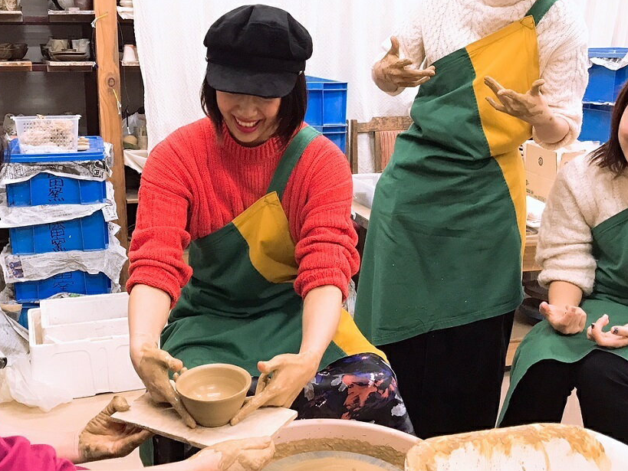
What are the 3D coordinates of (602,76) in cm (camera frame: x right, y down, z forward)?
(163, -91, 404)

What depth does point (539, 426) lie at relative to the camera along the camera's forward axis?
3.48 ft

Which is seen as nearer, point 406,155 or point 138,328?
point 138,328

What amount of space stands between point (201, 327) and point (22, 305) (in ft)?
6.79

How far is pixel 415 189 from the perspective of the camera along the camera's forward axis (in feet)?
6.99

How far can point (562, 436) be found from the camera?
3.44 feet

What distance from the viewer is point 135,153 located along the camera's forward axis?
12.6ft

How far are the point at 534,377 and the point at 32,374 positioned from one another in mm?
1989

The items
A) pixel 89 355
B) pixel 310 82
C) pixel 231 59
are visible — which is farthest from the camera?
pixel 310 82

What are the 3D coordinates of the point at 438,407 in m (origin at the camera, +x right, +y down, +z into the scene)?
(0.42, 0.58, 2.33)

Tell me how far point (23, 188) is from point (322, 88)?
1.60 meters

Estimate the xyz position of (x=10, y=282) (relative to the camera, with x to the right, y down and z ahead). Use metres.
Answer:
(-1.51, 0.24, 3.32)

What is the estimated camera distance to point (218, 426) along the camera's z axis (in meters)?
1.25

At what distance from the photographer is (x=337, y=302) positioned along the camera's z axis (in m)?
1.59

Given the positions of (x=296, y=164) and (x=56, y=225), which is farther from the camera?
(x=56, y=225)

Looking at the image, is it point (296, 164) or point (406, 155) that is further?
point (406, 155)

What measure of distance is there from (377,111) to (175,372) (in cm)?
303

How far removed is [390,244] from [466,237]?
0.75ft

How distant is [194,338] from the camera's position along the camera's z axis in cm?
164

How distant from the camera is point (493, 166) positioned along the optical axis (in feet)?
6.95

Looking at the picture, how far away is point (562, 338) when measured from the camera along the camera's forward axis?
1.92 metres

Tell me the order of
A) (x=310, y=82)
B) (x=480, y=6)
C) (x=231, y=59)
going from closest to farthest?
(x=231, y=59)
(x=480, y=6)
(x=310, y=82)

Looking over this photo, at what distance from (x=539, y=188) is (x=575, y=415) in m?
1.07
